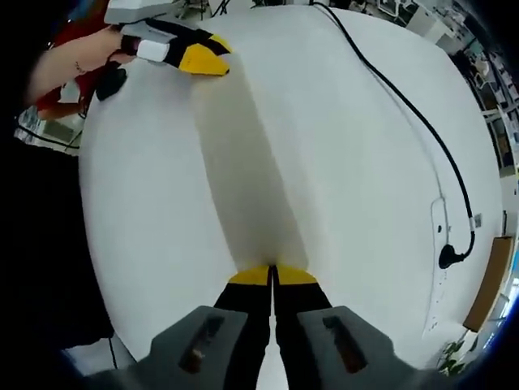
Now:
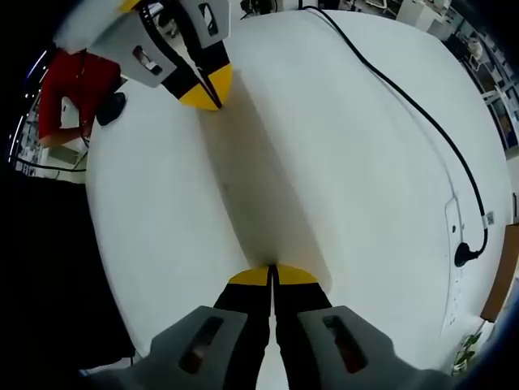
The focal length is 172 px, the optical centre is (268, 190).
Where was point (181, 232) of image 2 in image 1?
[164, 202]
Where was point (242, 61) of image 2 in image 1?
[242, 47]
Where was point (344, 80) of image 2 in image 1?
[338, 73]
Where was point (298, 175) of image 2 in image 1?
[282, 154]
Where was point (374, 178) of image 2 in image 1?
[358, 165]
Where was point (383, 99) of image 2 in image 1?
[375, 94]
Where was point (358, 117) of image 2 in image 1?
[348, 107]
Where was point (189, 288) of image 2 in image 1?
[167, 259]
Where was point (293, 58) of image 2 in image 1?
[291, 48]
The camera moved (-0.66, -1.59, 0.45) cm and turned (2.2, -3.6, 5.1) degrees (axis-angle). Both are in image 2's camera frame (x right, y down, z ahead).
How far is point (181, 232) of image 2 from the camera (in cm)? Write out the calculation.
Same point in image 1: (164, 202)
Lens distortion: too large to triangulate
Estimated depth ≈ 16.0 cm
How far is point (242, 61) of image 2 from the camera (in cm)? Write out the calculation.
Same point in image 1: (242, 47)
Lens distortion: too large to triangulate
Estimated depth ≈ 18.7 cm
